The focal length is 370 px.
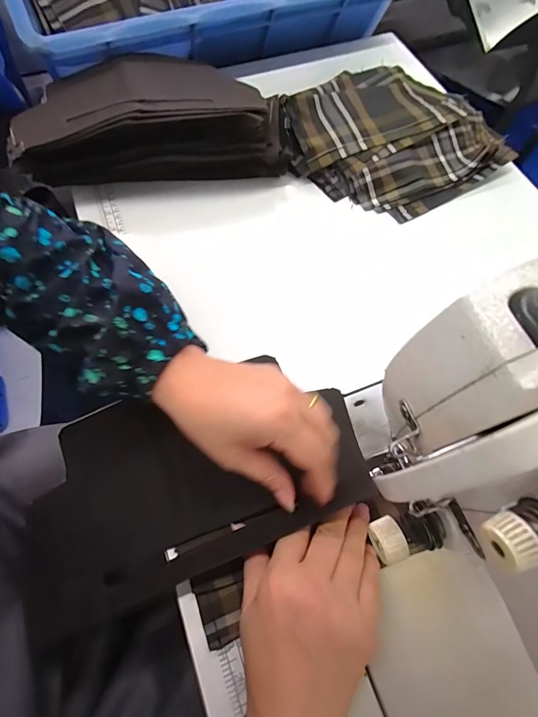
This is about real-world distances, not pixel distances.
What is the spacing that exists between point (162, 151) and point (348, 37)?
1.348 ft

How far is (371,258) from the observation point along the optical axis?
44.6 cm

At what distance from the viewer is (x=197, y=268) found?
1.525 ft

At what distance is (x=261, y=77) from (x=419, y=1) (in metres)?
1.496

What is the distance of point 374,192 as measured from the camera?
1.429 feet

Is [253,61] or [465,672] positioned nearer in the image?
[465,672]

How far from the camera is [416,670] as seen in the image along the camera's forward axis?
0.873 feet

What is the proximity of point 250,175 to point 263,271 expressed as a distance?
0.113 m

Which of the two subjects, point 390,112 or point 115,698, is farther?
point 390,112

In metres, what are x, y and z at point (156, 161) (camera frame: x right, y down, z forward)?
(-0.123, -0.215, 0.401)

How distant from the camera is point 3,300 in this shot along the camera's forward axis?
26.3 centimetres

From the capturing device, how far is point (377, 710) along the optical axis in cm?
25.3

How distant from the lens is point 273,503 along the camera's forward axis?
0.294m

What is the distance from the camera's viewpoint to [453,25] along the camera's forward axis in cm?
147.7

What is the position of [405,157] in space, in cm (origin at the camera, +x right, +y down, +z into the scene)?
(16.4, -24.2, 44.1)

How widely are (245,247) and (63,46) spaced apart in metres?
0.312

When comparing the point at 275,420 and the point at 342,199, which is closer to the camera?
the point at 275,420

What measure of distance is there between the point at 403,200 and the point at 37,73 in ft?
2.045

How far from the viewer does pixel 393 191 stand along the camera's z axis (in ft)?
1.430

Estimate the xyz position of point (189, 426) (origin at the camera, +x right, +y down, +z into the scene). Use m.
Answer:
(-0.055, 0.047, 0.256)

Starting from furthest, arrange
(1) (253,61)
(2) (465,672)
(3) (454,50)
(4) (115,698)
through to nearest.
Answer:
(3) (454,50) → (1) (253,61) → (4) (115,698) → (2) (465,672)

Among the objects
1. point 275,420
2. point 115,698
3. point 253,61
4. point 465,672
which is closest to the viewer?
point 275,420

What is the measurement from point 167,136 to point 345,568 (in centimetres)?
43.2
